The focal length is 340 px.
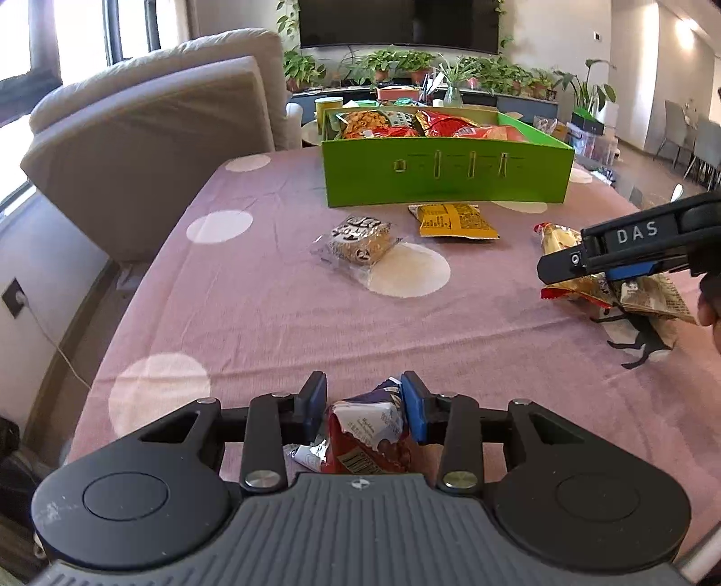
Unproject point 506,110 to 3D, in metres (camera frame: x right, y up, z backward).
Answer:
(1.165, 1.520, -2.190)

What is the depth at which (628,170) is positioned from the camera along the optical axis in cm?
220.8

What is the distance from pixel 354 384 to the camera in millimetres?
172

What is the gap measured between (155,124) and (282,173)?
28.5 cm

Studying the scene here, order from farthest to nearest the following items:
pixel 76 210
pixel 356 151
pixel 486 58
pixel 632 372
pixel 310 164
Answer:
pixel 486 58, pixel 76 210, pixel 310 164, pixel 356 151, pixel 632 372

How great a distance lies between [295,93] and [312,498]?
2493mm

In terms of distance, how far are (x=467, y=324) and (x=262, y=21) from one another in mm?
2624

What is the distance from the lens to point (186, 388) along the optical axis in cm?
16.9

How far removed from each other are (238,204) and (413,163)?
191mm

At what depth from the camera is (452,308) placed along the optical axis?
0.691 feet

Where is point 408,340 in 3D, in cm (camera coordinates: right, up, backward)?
(2.8, -2.2, -19.3)

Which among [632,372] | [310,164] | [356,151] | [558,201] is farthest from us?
[310,164]

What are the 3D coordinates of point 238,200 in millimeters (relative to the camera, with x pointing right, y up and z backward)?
(-137, 115, -353)

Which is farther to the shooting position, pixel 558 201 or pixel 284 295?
pixel 558 201

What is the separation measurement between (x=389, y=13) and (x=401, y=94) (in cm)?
142.4

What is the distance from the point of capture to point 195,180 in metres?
0.59

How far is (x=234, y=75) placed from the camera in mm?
414

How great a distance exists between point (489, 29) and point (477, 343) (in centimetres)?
296.8

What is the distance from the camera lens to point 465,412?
90mm

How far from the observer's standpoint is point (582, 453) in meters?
0.06

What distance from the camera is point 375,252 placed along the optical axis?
0.23 metres

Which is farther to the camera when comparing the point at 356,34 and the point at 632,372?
the point at 356,34
